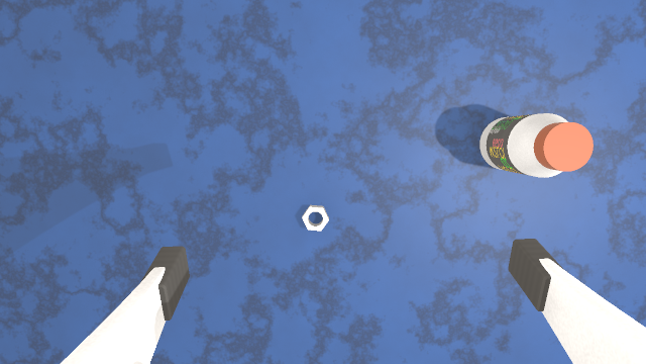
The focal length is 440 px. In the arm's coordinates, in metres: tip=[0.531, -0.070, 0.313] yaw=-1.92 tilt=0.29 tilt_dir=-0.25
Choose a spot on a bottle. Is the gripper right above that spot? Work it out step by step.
Bottle: at (536, 145)
Going straight down, the gripper lands at: (336, 180)
Gap right in the image ≈ 0.125 m
Gap up in the image ≈ 0.028 m
Image right, in the arm's axes = (cos(yaw), sin(yaw)) = (cos(-1.92), sin(-1.92)) = (-0.342, -0.940)
Image up, in the arm's axes = (-sin(yaw), cos(yaw)) = (0.940, -0.342)
Move = gap right × image right + gap up × image up = 0.125 × (-0.342, -0.940) + 0.028 × (0.940, -0.342) = (-0.016, -0.127) m
Goal = tip + move = (0.531, -0.070) + (-0.016, -0.127) = (0.515, -0.197) m
Distance to move = √((-0.016)² + (-0.127)²) = 0.128 m
Lined up (within 0.02 m)? 0.128 ≥ 0.02, so no
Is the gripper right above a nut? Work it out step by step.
Nut: at (315, 225)
Going straight down, the gripper lands at: (336, 180)
Gap right in the image ≈ -0.019 m
Gap up in the image ≈ -0.037 m
Image right, in the arm's axes = (cos(yaw), sin(yaw)) = (cos(-1.92), sin(-1.92)) = (-0.342, -0.940)
Image up, in the arm's axes = (-sin(yaw), cos(yaw)) = (0.940, -0.342)
Move = gap right × image right + gap up × image up = -0.019 × (-0.342, -0.940) + (-0.037) × (0.940, -0.342) = (-0.028, 0.031) m
Goal = tip + move = (0.531, -0.070) + (-0.028, 0.031) = (0.503, -0.039) m
Distance to move = √((-0.028)² + 0.031²) = 0.042 m
Lined up (within 0.02 m)? 0.042 ≥ 0.02, so no
